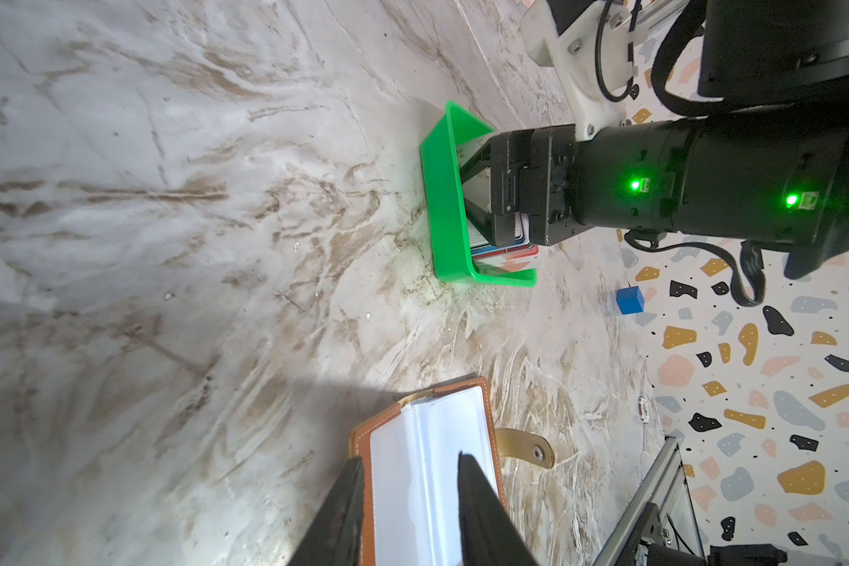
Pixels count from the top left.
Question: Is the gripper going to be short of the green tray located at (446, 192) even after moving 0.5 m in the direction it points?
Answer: nope

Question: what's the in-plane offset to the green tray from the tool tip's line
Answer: That's 0.030 m to the right and 0.045 m up.

